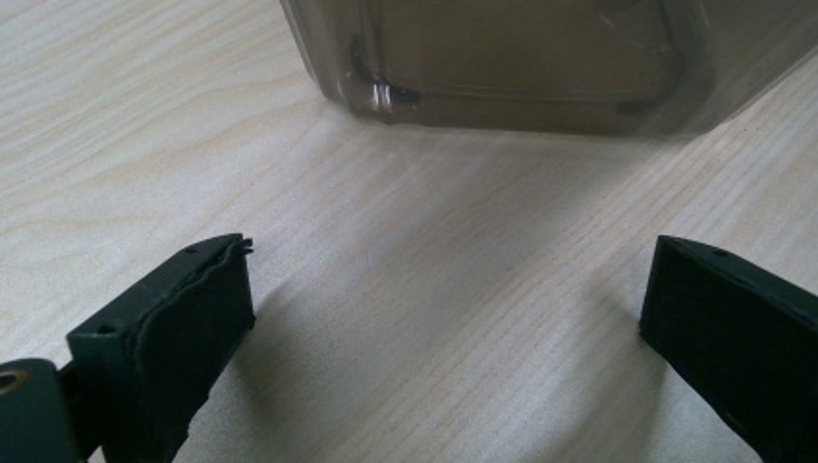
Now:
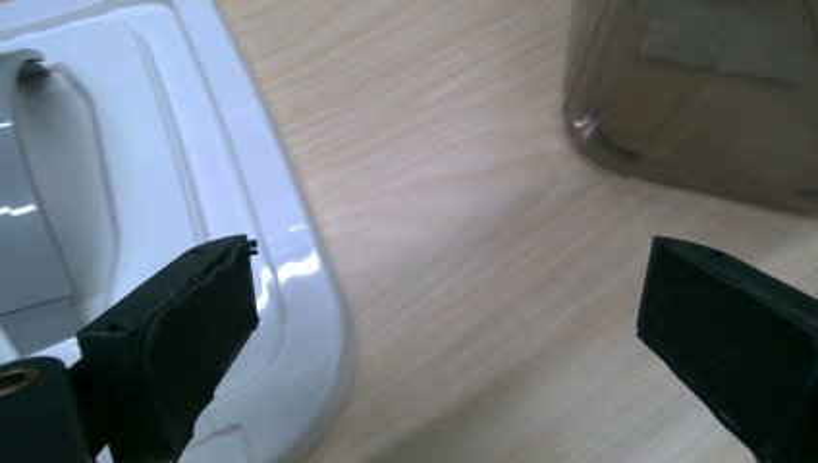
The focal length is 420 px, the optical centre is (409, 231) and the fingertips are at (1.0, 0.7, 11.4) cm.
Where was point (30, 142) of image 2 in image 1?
out of view
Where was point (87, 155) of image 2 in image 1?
out of view
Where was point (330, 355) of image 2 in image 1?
out of view
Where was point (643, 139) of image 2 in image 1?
[420, 73]
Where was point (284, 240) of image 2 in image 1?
out of view
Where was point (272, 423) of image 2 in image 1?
out of view
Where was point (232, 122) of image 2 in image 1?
out of view
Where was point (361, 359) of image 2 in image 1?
out of view
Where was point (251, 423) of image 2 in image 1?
out of view
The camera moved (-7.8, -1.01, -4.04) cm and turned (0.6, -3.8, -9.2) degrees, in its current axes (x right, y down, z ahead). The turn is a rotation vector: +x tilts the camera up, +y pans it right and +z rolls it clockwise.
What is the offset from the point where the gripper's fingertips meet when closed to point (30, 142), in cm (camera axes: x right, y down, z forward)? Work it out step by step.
Same point in image 1: out of view, so can't triangulate
Depth by eye: about 16.2 cm
Right of the camera: about -14.8 cm
Down from the camera: about -3.5 cm
Offset = (right, down, depth) - fingertips = (-14.8, -3.5, 16.2) - (1.0, 0.7, 11.4) = (-15.8, -4.2, 4.8) cm
Between the fingers? no
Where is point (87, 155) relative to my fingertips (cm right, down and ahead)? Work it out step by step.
Same point in image 1: out of view, so can't triangulate
Depth by eye: about 16.0 cm
Right of the camera: about -12.4 cm
Down from the camera: about -3.0 cm
Offset = (right, down, depth) - fingertips = (-12.4, -3.0, 16.0) - (1.0, 0.7, 11.4) = (-13.4, -3.7, 4.6) cm
Between the fingers? no
